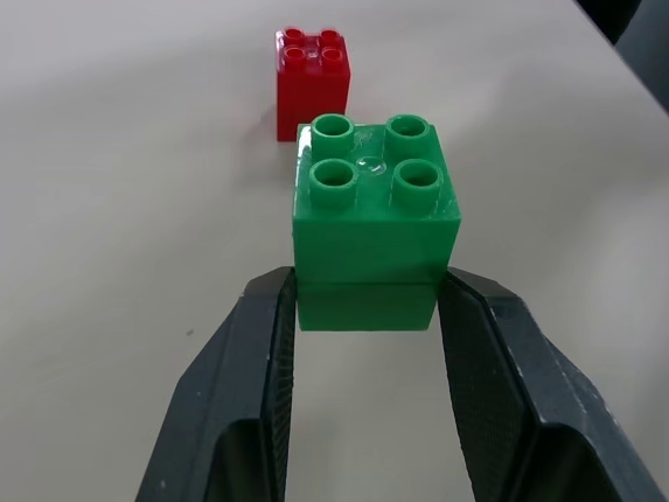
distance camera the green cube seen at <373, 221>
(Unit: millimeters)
Its depth is about 85 millimetres.
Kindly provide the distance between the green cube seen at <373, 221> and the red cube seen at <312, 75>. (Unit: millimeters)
~138 millimetres
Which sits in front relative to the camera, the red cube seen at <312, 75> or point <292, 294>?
Closer: point <292, 294>
